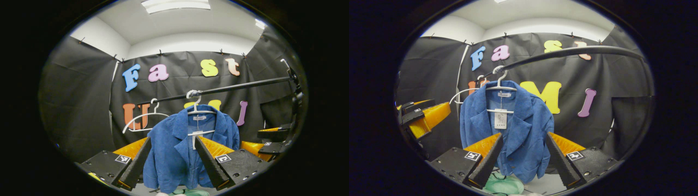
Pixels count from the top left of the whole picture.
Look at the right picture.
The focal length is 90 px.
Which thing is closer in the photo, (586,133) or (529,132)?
(529,132)

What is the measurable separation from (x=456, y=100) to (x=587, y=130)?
1.574 metres

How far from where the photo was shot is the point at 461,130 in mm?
344

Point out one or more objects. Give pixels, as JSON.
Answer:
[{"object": "green laundry hamper", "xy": [503, 185]}]

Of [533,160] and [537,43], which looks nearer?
[533,160]

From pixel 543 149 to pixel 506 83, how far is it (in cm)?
35.3

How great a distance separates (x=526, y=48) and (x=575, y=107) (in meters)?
0.839

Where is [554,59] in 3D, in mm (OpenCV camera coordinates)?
(307, -470, 751)

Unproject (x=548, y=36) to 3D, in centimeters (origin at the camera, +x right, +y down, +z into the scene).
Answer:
(28.8, -87.4, 74.7)

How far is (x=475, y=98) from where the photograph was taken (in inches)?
12.22

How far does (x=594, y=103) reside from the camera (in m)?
0.656

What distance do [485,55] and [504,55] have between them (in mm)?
270

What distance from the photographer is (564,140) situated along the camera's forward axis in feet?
0.350

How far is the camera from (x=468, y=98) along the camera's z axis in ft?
1.089

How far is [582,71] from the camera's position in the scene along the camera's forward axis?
680mm

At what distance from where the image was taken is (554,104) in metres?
0.725

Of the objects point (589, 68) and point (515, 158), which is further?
point (589, 68)

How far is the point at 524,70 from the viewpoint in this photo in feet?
2.596
